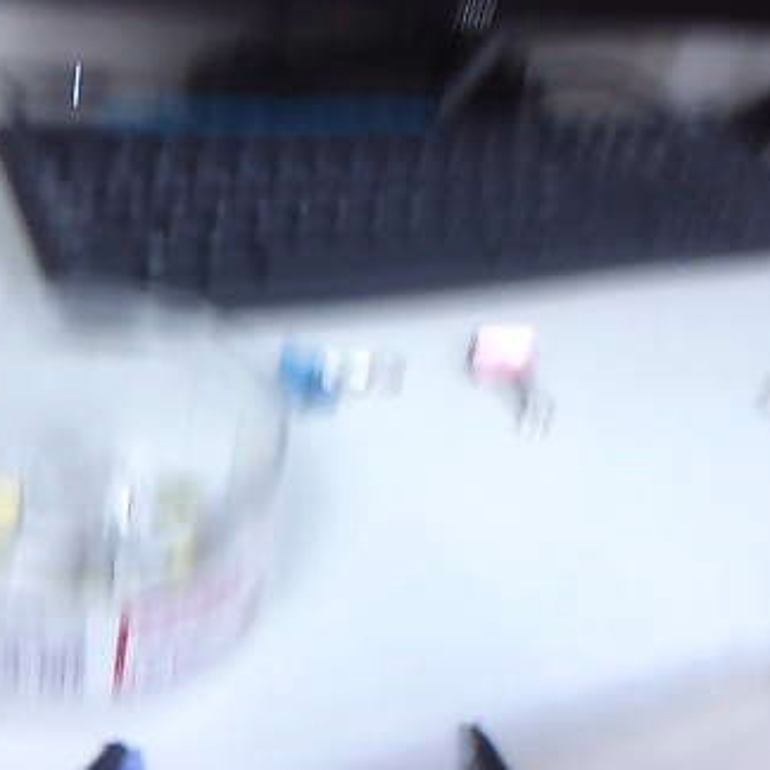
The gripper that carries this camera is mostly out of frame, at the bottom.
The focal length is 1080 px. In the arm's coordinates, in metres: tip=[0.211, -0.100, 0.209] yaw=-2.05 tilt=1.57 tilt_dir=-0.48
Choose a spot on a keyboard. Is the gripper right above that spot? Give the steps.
Keyboard: at (236, 207)
Going straight down, the gripper lands: below the image
Offset right in the image: about -0.049 m
Offset up in the image: about 0.368 m
Image right, in the arm's axes = (cos(yaw), sin(yaw)) = (cos(-2.05), sin(-2.05)) = (-0.461, -0.887)
Image up, in the arm's axes = (-sin(yaw), cos(yaw)) = (0.887, -0.461)
Move = offset right * image right + offset up * image up = -0.049 * (-0.461, -0.887) + 0.368 * (0.887, -0.461) = (0.349, -0.126) m
New position = tip + move = (0.211, -0.100) + (0.349, -0.126) = (0.560, -0.226) m
Length of the move = sqrt(0.349^2 + (-0.126)^2) = 0.371 m
Lined up (within 0.02 m)? 0.371 >= 0.02, so no
